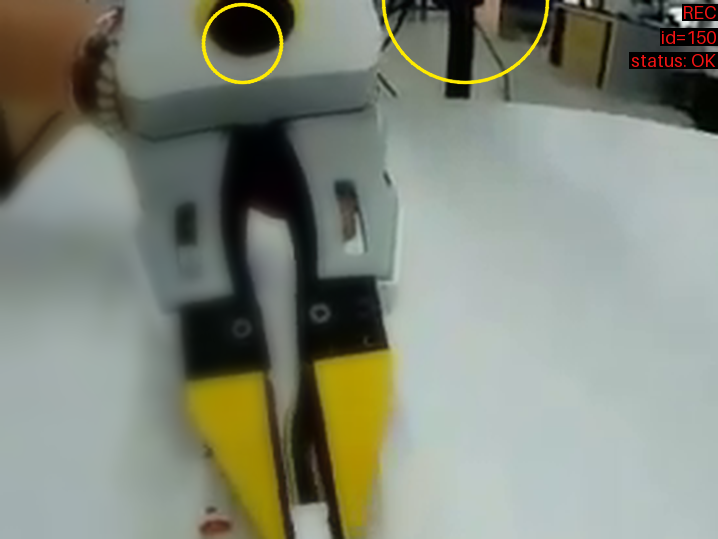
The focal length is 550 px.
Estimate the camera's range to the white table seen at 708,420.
Measured from the camera, the white table seen at 708,420 is 18.9 cm away.
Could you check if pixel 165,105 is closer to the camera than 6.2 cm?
nope
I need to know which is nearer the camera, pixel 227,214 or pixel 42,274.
Between pixel 227,214 and pixel 42,274, the lens is nearest to pixel 227,214.
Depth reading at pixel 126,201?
The depth of pixel 126,201 is 34.1 cm.
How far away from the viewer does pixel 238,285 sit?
The camera is separated from pixel 238,285 by 14.9 cm.
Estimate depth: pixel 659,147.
Pixel 659,147 appears at a camera distance of 52.7 cm.
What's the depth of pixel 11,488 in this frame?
In this image, the depth of pixel 11,488 is roughly 14.9 cm.
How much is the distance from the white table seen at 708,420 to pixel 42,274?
Between the white table seen at 708,420 and pixel 42,274, the distance is 33.1 cm.
